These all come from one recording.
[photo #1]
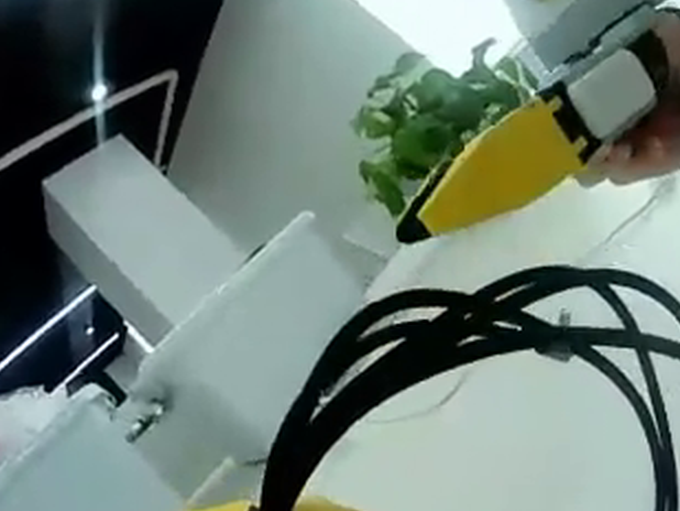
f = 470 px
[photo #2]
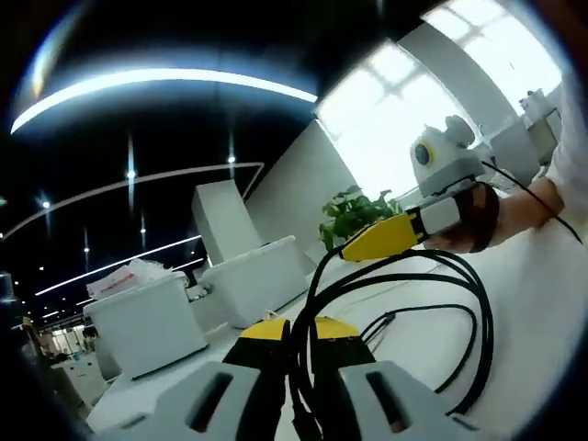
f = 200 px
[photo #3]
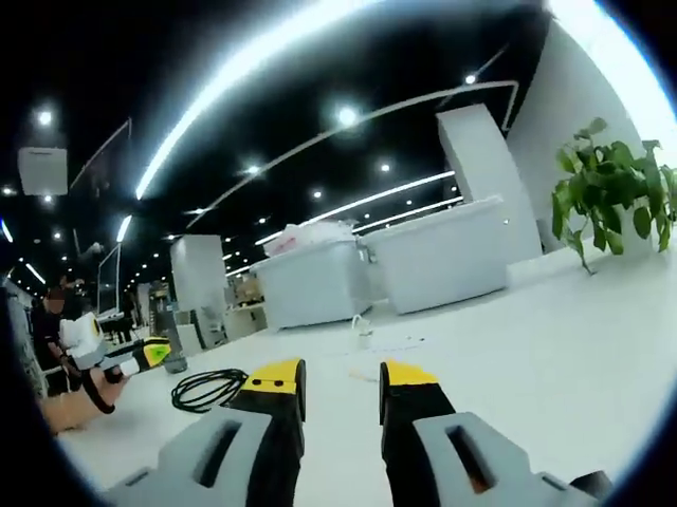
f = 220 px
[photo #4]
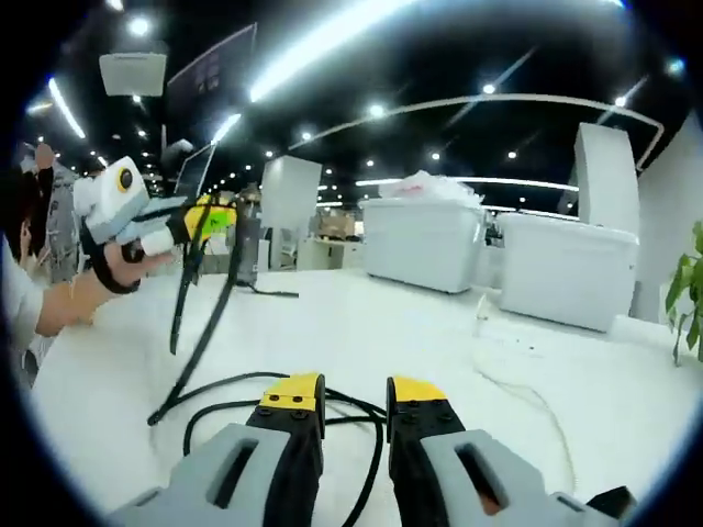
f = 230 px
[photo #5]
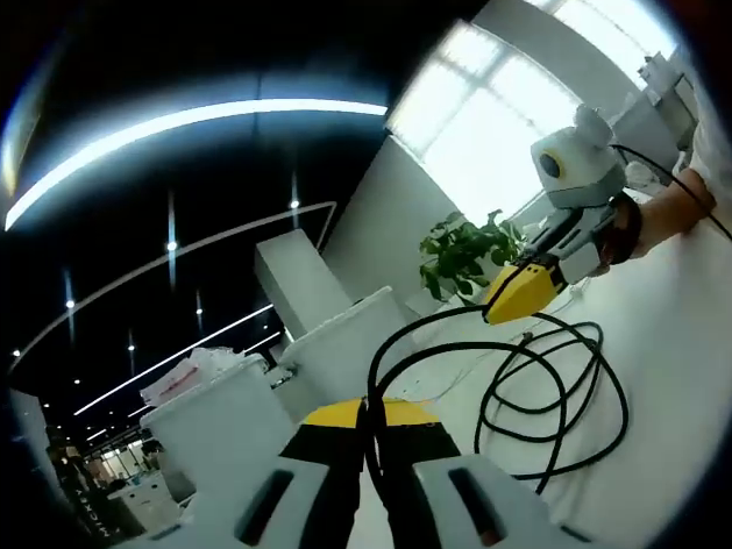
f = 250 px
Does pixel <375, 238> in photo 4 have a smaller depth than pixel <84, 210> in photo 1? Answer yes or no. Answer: yes
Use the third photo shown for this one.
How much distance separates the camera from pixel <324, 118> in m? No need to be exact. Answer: about 2.6 m
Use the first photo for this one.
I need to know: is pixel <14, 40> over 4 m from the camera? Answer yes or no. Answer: no
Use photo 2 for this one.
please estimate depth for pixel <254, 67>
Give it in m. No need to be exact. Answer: about 1.7 m
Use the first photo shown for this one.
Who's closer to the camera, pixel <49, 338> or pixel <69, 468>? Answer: pixel <69, 468>
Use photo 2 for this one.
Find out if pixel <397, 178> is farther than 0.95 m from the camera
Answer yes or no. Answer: yes
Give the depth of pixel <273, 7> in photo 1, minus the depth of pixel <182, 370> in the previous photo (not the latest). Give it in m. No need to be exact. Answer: 2.6 m
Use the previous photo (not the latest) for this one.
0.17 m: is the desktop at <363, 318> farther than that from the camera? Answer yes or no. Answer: yes
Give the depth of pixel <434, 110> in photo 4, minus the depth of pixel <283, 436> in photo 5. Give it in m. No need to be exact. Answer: 2.3 m
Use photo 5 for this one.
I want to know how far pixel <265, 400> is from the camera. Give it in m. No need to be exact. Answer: about 0.5 m
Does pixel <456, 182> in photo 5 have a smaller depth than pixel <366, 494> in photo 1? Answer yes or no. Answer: no
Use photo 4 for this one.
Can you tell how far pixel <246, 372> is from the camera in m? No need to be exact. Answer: about 0.2 m
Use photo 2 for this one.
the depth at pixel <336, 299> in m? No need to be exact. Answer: about 0.5 m
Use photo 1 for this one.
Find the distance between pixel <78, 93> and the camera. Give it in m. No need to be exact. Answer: about 2.7 m
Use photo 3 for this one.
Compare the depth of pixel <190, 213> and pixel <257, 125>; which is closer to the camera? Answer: pixel <257, 125>
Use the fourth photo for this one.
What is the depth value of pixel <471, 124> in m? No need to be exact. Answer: about 2.9 m
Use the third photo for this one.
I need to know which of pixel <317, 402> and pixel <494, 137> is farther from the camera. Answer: pixel <494, 137>
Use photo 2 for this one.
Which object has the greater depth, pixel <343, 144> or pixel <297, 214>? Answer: pixel <297, 214>
